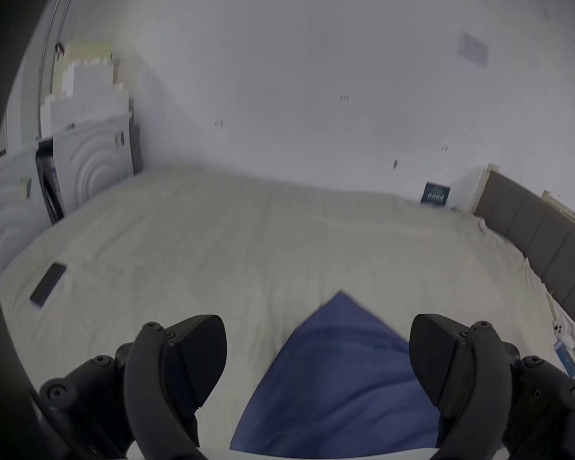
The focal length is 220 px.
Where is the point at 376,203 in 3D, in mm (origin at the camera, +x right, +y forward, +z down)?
(422, 954, -127)

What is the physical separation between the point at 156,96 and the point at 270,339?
4.654ft

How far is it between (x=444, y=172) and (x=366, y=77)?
0.691 metres

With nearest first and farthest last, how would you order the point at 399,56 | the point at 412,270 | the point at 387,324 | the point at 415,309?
1. the point at 387,324
2. the point at 415,309
3. the point at 412,270
4. the point at 399,56

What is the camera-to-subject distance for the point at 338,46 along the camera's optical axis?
0.751 m

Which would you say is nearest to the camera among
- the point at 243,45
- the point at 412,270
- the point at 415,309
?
the point at 415,309

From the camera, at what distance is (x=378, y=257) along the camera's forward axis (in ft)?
1.967

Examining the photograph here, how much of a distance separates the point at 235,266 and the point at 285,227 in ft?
0.773

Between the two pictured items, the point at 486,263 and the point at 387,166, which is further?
the point at 387,166

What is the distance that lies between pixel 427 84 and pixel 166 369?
127.1cm

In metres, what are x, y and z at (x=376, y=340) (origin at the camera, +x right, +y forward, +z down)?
(0.171, 0.370, 0.226)

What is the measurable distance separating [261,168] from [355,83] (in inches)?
26.00

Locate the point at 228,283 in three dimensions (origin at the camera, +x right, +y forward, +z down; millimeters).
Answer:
(-138, 485, 124)

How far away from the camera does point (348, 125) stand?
3.132 ft

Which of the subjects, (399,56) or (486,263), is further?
(399,56)

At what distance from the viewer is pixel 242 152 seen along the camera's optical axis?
3.662 ft

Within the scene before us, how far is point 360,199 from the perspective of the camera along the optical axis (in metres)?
0.976

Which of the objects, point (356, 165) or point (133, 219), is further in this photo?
point (356, 165)

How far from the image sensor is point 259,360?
34.2 cm

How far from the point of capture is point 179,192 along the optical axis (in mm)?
855

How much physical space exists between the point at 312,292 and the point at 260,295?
0.120 m

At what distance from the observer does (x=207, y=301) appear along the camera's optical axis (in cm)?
43.6

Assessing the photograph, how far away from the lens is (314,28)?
2.353 feet
